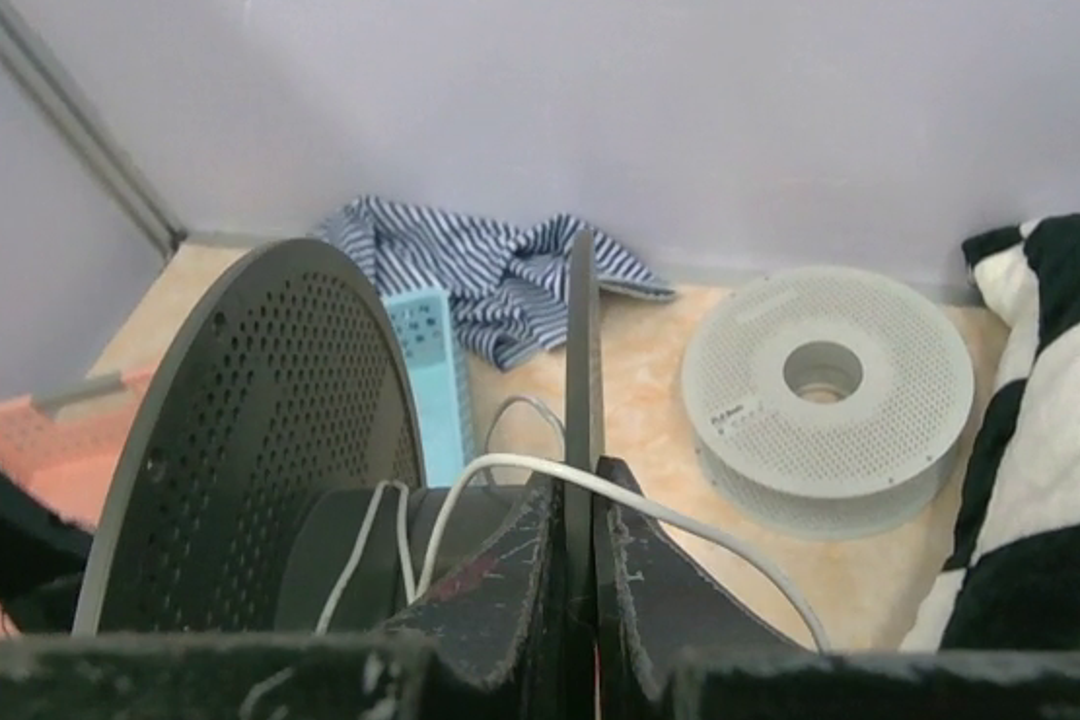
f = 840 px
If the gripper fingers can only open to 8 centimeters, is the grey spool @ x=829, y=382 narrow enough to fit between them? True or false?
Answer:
False
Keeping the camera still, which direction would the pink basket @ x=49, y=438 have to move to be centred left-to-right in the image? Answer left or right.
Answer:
right
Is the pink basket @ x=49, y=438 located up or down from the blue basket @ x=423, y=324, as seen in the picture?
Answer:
down
